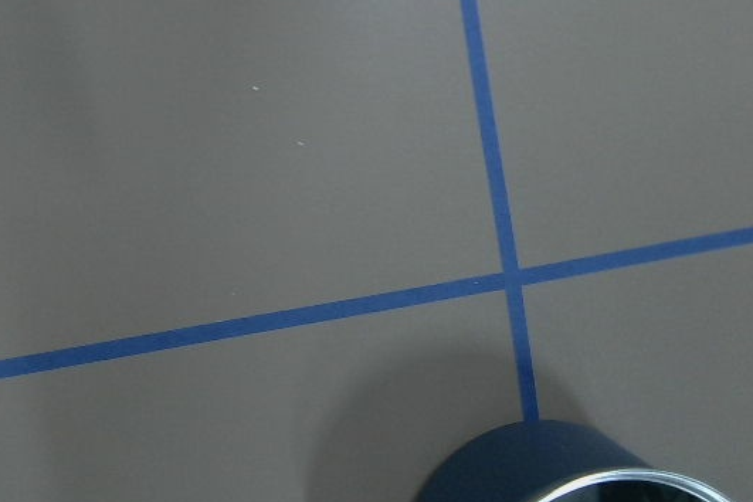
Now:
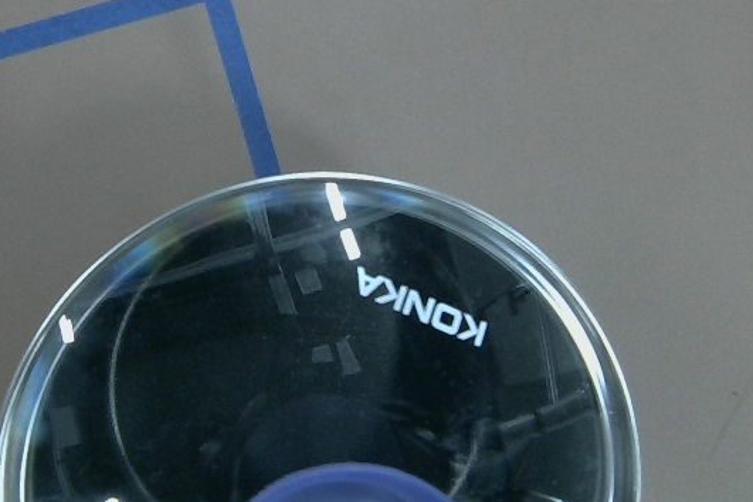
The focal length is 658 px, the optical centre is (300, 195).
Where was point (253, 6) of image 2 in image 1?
[535, 295]
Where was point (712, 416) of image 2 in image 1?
out of view
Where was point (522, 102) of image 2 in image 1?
[694, 373]
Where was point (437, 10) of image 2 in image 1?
[649, 309]
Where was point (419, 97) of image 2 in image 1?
[630, 364]
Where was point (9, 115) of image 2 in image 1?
[371, 350]
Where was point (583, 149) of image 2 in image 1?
[727, 407]
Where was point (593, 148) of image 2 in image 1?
[734, 407]
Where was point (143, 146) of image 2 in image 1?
[454, 380]
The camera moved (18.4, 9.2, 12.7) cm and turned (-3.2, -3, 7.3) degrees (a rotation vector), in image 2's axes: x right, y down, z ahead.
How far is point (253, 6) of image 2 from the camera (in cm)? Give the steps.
In image 1: (535, 295)
Lens distortion: small
Corrected for the turn = (535, 295) rotated by (3.2, 3, -7.3) degrees = (582, 226)
Shift in x = 582 − 253 = 329 px
Pixels from centre = 582 − 300 = 282 px
Depth = (focal length × move right − pixels from centre × move ahead) / shift = (658 × 18.4 − 282 × 12.7) / 329 = (12107.2 − 3581.4) / 329 = 8525.8 / 329 = 25.9 cm
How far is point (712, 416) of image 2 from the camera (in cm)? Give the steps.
In image 1: out of view, so can't triangulate
Depth ≈ 28.2 cm
